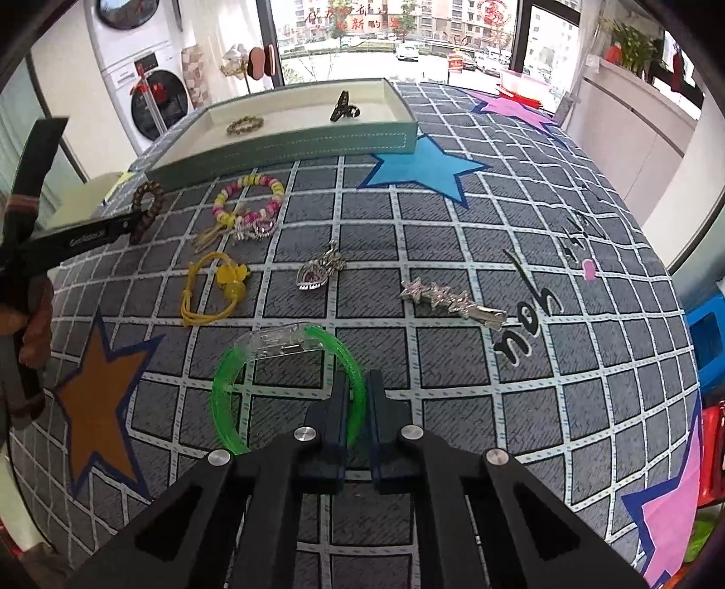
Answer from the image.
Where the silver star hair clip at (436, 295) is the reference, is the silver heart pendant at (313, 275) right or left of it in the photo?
left
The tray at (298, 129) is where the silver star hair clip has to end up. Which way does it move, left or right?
left
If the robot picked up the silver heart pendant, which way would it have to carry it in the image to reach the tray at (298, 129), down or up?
up
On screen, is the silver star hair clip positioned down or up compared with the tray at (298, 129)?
down
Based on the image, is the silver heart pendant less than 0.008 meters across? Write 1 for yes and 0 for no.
0
